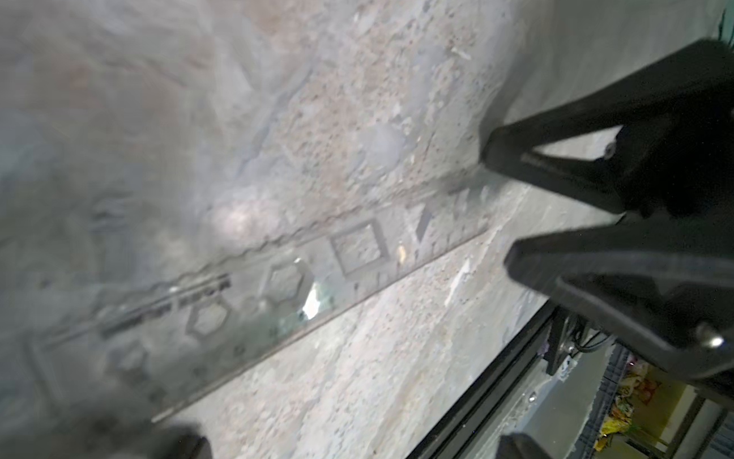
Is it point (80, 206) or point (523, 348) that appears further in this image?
point (523, 348)

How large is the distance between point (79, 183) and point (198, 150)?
0.02 m

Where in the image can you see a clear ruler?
(274, 290)

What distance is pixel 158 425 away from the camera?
0.09 metres

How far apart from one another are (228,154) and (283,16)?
2.9 centimetres

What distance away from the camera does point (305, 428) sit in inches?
4.90

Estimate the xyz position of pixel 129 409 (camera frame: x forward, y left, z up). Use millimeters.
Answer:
(79, 51, -36)

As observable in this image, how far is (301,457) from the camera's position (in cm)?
12.8

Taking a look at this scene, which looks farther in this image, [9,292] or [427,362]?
[427,362]

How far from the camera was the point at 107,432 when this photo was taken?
7.7 centimetres

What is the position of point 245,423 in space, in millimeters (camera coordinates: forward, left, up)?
(104, 34, -51)

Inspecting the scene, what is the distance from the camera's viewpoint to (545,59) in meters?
0.17

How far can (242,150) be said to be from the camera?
80 millimetres

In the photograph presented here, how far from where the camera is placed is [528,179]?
0.520ft

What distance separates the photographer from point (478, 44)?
0.13 meters

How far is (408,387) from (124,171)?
14.2cm

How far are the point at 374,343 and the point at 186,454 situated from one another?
7.1cm

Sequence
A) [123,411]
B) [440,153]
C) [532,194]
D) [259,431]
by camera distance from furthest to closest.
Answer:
[532,194], [440,153], [259,431], [123,411]
